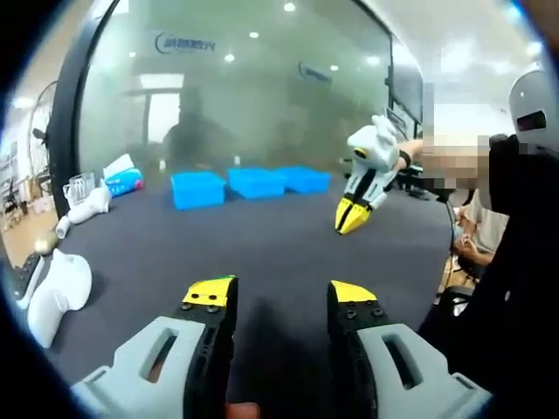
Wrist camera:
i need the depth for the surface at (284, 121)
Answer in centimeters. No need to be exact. 75 centimeters.
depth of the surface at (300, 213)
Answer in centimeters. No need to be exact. 39 centimeters.
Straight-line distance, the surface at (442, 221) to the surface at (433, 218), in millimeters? 31 millimeters.
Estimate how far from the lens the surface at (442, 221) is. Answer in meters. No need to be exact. 0.39 meters.
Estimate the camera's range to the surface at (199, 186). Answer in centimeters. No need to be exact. 35 centimeters.
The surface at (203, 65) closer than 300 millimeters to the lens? No.
